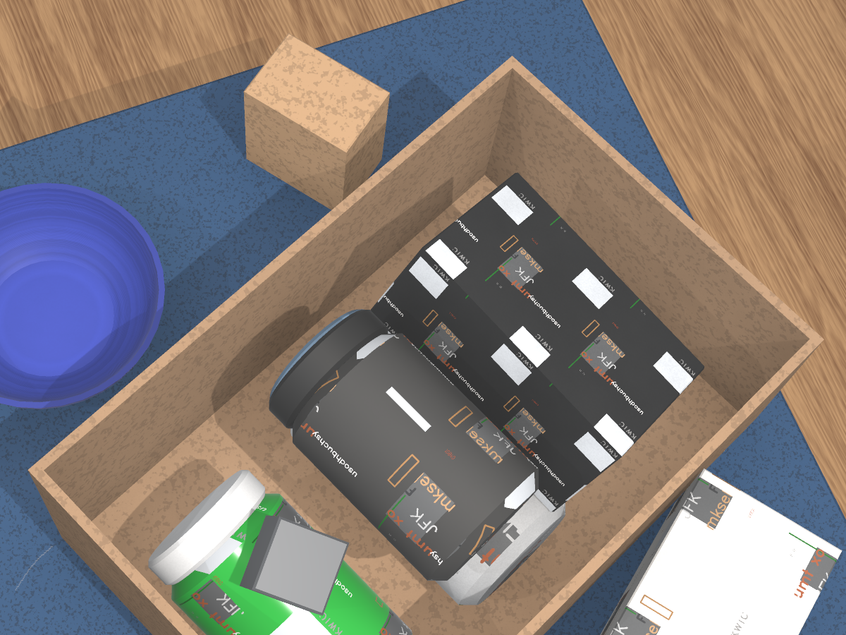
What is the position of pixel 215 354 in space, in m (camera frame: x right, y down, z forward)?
(-0.097, 0.017, 0.784)

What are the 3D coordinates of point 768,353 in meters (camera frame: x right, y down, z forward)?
(0.166, 0.017, 0.809)

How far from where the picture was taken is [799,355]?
0.766m

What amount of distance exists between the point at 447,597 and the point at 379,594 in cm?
3.4

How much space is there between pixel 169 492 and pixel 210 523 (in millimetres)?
105

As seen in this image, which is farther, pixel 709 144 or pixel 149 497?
pixel 709 144

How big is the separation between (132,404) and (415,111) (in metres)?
0.271

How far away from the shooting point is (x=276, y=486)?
0.845 m

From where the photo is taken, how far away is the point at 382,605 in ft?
2.537

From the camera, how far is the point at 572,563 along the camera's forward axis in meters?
0.842

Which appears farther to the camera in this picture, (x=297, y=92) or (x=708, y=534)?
(x=297, y=92)

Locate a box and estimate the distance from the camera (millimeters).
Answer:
(314, 122), 838 millimeters

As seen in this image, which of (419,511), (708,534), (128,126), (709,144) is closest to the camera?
(419,511)

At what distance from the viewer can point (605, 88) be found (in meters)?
0.946

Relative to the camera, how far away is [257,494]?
2.488 feet

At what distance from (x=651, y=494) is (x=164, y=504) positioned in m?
0.246

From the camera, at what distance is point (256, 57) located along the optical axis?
1.859 meters

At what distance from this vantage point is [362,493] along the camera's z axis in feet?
2.371
